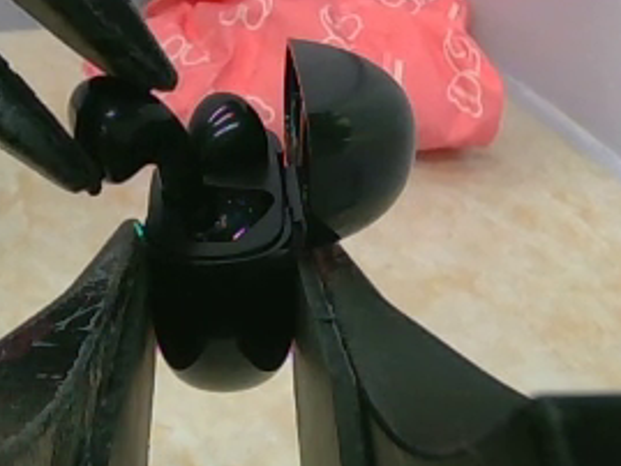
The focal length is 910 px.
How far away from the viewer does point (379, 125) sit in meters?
0.12

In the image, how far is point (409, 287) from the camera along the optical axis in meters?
0.56

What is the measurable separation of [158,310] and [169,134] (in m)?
0.03

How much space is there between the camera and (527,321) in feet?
1.85

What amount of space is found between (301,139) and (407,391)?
0.168 ft

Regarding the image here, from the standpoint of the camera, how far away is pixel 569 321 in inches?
22.56

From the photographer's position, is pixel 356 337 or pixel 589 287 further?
pixel 589 287

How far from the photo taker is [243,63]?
0.61 metres

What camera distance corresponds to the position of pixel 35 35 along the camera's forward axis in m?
0.70

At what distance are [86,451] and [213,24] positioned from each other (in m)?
0.58

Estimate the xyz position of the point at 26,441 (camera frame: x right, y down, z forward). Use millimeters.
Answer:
(-20, 14, 64)

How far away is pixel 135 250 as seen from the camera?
0.13 meters

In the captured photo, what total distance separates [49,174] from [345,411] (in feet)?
0.18

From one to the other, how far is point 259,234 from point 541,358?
44.3cm

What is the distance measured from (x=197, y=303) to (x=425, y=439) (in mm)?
60

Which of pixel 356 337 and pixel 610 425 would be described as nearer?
pixel 610 425

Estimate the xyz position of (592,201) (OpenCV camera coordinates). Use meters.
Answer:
(0.210, -0.024, 0.691)

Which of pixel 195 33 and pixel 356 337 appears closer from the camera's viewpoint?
pixel 356 337

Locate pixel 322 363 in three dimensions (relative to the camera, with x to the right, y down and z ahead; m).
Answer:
(0.001, 0.014, 0.100)

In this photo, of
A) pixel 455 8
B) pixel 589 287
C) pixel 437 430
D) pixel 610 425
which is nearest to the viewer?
pixel 610 425

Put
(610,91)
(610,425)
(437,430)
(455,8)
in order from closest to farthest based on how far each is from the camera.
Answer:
(610,425) → (437,430) → (610,91) → (455,8)

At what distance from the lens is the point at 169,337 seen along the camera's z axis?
12.9 centimetres

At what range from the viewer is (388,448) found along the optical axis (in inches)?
2.64
